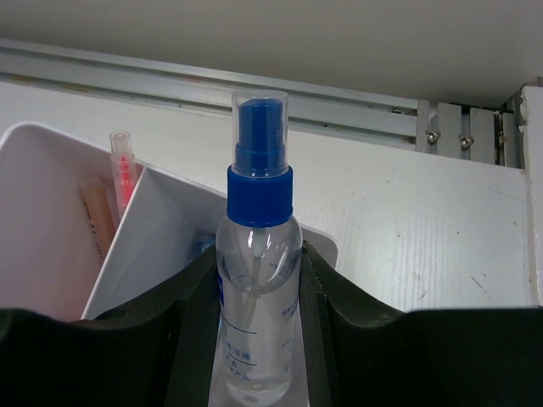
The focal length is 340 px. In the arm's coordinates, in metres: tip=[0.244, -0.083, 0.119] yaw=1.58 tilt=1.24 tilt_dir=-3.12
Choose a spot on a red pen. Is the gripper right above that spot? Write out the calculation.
Red pen: at (121, 170)
Spot straight below the gripper: (261, 249)
Gap right in the image ≈ -0.058 m
Gap up in the image ≈ 0.031 m
Image right, in the arm's axes = (cos(yaw), sin(yaw)) = (cos(1.58), sin(1.58)) = (-0.009, 1.000)
Image up, in the arm's axes = (-sin(yaw), cos(yaw)) = (-1.000, -0.009)
Move = gap right × image right + gap up × image up = -0.058 × (-0.009, 1.000) + 0.031 × (-1.000, -0.009) = (-0.030, -0.058) m
Target = tip + move = (0.244, -0.083) + (-0.030, -0.058) = (0.214, -0.141) m
Length of the move = √((-0.030)² + (-0.058)²) = 0.065 m
Lined up (within 0.02 m)? 0.065 ≥ 0.02, so no
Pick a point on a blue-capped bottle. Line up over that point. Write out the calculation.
Blue-capped bottle: at (259, 191)
Spot straight below the gripper: (261, 249)
Gap right in the image ≈ 0.003 m
Gap up in the image ≈ 0.008 m
Image right, in the arm's axes = (cos(yaw), sin(yaw)) = (cos(1.58), sin(1.58)) = (-0.009, 1.000)
Image up, in the arm's axes = (-sin(yaw), cos(yaw)) = (-1.000, -0.009)
Move = gap right × image right + gap up × image up = 0.003 × (-0.009, 1.000) + 0.008 × (-1.000, -0.009) = (-0.008, 0.003) m
Target = tip + move = (0.244, -0.083) + (-0.008, 0.003) = (0.236, -0.080) m
Length of the move = √((-0.008)² + 0.003²) = 0.009 m
Lined up already (within 0.02 m)? 0.009 < 0.02, so yes
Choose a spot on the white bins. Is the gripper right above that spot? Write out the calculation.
White bins: at (51, 212)
Spot straight below the gripper: (261, 249)
Gap right in the image ≈ -0.100 m
Gap up in the image ≈ 0.019 m
Image right, in the arm's axes = (cos(yaw), sin(yaw)) = (cos(1.58), sin(1.58)) = (-0.009, 1.000)
Image up, in the arm's axes = (-sin(yaw), cos(yaw)) = (-1.000, -0.009)
Move = gap right × image right + gap up × image up = -0.100 × (-0.009, 1.000) + 0.019 × (-1.000, -0.009) = (-0.018, -0.100) m
Target = tip + move = (0.244, -0.083) + (-0.018, -0.100) = (0.226, -0.183) m
Length of the move = √((-0.018)² + (-0.100)²) = 0.102 m
Lined up (within 0.02 m)? 0.102 ≥ 0.02, so no
